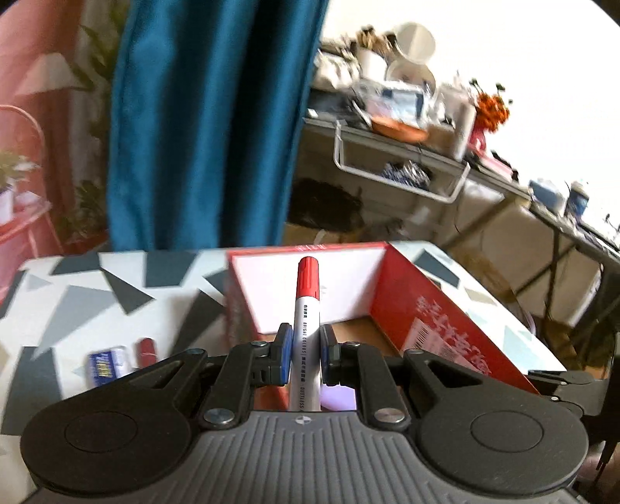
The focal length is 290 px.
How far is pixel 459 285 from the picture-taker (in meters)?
0.598

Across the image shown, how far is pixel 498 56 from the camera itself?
0.777 metres

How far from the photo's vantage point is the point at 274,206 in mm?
606

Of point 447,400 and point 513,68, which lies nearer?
point 447,400

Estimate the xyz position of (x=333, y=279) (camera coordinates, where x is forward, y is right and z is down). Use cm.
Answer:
(37.5, 3.8, 2.3)

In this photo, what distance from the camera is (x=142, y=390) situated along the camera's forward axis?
6.4cm

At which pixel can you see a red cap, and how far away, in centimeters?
(308, 278), 16.1 centimeters

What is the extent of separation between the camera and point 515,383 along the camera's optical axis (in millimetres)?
215

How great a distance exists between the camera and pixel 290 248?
33.1 centimetres

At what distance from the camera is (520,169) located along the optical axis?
0.980 metres

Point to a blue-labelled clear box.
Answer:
(107,365)

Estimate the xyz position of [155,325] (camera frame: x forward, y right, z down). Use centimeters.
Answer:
(34.7, -20.0, 8.4)

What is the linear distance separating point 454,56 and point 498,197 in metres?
0.681

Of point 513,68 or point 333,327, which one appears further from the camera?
point 513,68

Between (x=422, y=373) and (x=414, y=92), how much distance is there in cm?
99.3

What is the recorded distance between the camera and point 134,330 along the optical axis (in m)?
0.329

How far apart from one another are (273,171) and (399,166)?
0.395m

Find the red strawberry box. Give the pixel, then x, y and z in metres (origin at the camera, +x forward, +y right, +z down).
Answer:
[434, 310], at (0.320, 0.156, 0.058)

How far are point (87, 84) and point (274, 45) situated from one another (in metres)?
0.725

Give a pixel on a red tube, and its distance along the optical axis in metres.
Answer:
(146, 351), 0.287 metres

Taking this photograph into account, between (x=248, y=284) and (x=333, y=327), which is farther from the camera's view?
(x=333, y=327)
